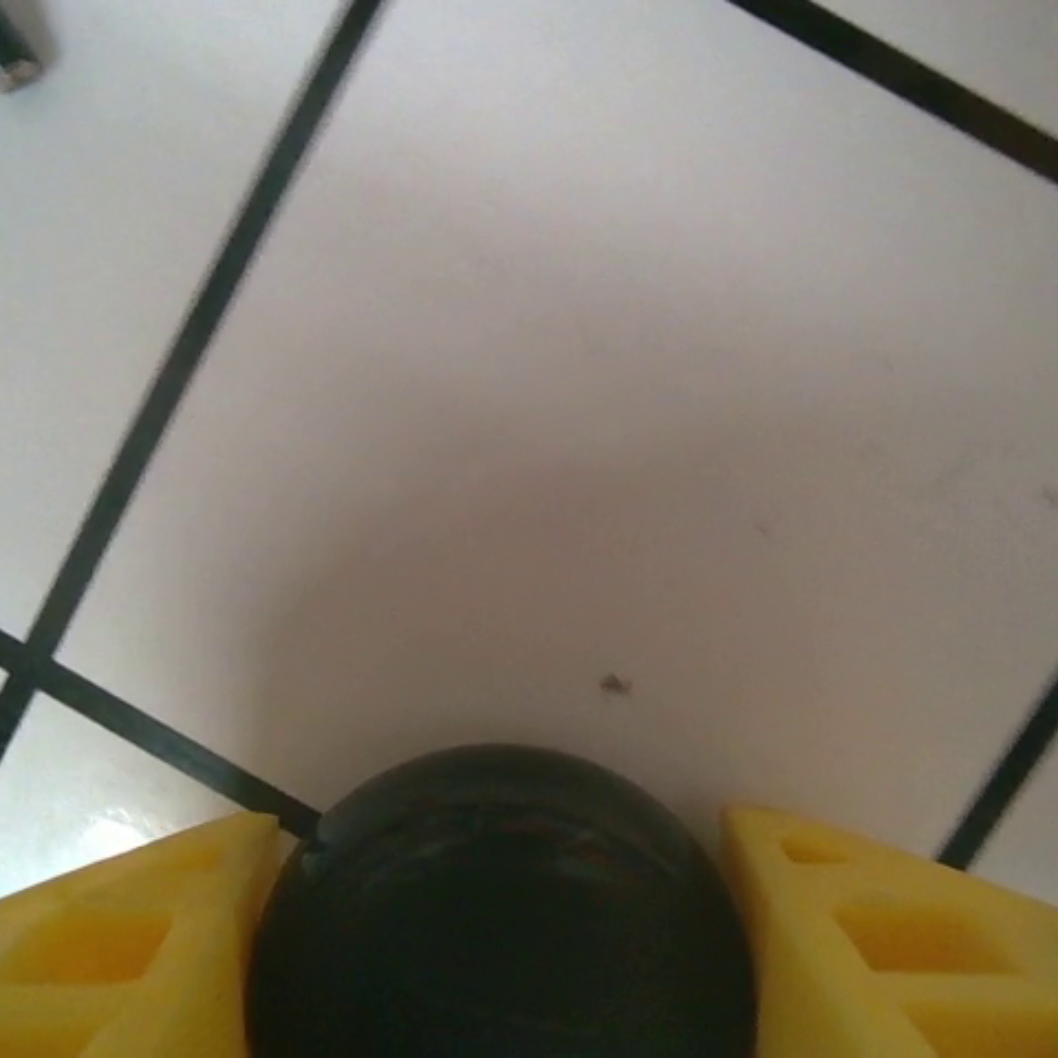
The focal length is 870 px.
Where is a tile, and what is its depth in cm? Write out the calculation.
Location: (649, 362)
Edges: (259, 268), (1042, 678)
Apparent size = √((1042 - 259)² + (678 - 268)²) = 884 px
Actual size ≈ 9.3 cm
Depth = focal length · actual size / apparent size = 870 · 9.3 / 884 = 9.2 cm
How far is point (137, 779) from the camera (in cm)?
9.8
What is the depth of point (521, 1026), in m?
0.069
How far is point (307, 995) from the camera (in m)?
0.072
